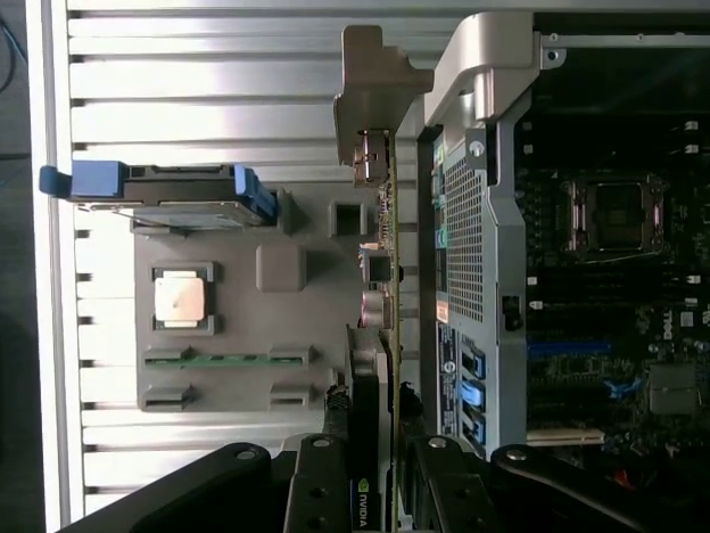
The camera sees the surface at [653, 38] at a depth of 0.256 meters.
From the lens, the surface at [126, 311] is about 0.411 meters away.
Straight-line distance, the case wall at [470, 222] to the tray at [282, 371]: 0.220 meters.
